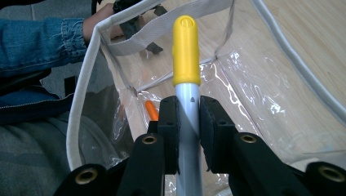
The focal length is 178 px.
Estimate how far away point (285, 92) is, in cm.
35.2
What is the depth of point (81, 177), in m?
0.058
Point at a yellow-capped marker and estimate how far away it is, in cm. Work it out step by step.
Position in the image: (186, 53)
Opposite edges: (172, 50), (198, 49)
Apparent size = sqrt((198 - 172)^2 + (50 - 49)^2) = 26 px
Physical size: about 1.9 cm
Depth = focal length * physical size / apparent size = 178 * 1.9 / 26 = 13.0 cm
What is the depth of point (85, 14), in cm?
133.1
